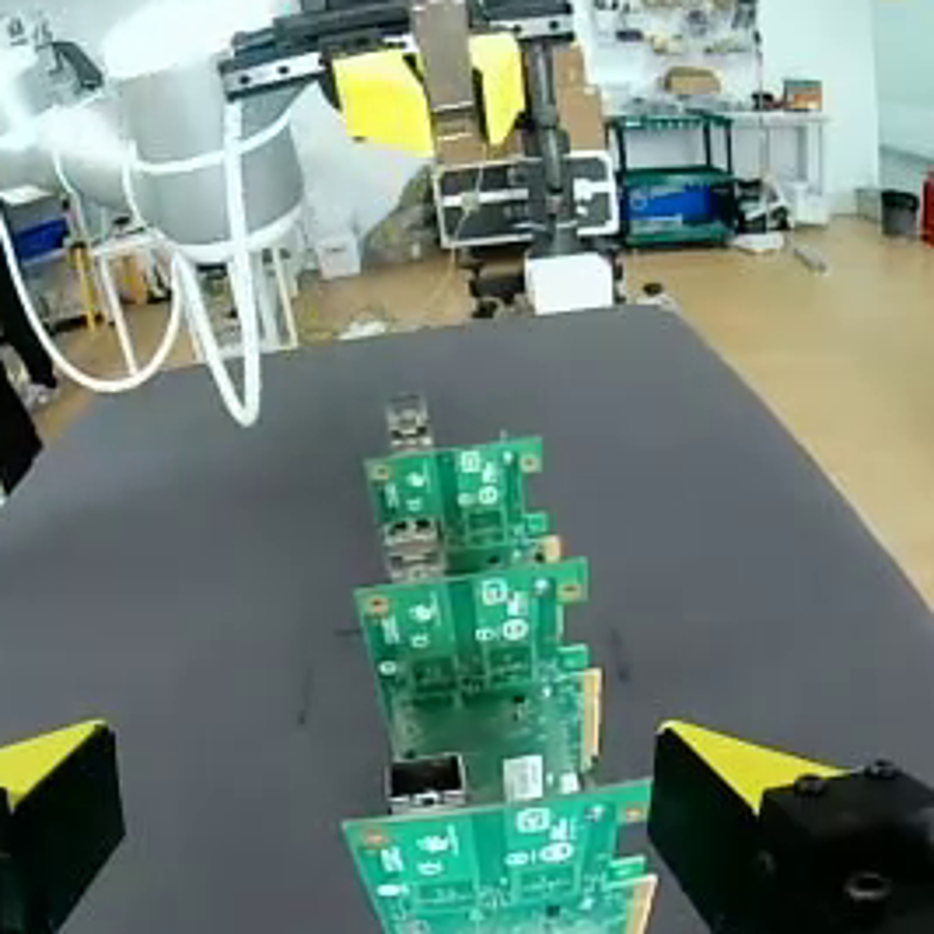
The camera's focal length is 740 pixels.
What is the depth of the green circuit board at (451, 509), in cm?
27.7
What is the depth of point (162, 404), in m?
0.760
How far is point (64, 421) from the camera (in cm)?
287.2
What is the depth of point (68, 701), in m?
0.383
